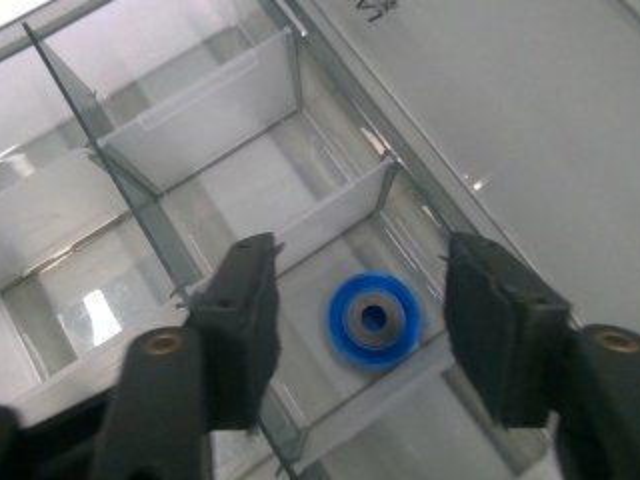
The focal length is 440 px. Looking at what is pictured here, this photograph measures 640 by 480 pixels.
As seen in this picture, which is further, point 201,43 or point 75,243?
point 201,43

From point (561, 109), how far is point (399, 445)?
130 millimetres

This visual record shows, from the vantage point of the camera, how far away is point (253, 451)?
0.446 feet

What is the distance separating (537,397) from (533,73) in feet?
0.435

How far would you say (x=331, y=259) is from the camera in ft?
0.489

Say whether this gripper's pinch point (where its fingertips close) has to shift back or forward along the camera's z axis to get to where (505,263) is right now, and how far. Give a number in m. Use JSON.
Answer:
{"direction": "back", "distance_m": 0.031}

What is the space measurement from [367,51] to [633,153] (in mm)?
102

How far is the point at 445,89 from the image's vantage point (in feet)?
0.518

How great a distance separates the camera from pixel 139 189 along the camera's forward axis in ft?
0.455

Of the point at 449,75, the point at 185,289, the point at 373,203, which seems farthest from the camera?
the point at 449,75

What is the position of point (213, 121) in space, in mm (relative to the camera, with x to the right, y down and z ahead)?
(-34, -37, 137)

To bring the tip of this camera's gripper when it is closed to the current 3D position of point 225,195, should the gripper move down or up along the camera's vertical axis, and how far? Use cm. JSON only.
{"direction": "up", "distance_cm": 2.3}

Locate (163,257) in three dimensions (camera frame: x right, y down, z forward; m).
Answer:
(-0.035, 0.004, 0.099)

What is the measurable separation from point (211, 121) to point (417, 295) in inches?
3.45

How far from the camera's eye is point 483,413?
0.449ft

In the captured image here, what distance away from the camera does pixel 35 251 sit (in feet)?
0.462

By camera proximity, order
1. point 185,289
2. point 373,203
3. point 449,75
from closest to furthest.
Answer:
1. point 185,289
2. point 373,203
3. point 449,75

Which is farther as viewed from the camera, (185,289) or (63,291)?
(63,291)

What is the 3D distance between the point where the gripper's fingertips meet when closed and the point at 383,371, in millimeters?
47

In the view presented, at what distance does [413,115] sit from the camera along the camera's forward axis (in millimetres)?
155

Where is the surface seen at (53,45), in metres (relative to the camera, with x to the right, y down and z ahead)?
(-0.107, -0.078, 0.174)

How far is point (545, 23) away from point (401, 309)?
0.413 feet

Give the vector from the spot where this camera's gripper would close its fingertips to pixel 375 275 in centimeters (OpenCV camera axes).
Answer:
(0.8, 0.5, 2.7)

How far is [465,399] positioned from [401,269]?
46 millimetres

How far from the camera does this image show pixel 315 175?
0.517ft

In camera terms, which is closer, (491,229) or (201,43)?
(491,229)

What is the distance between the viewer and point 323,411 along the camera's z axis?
0.138 metres
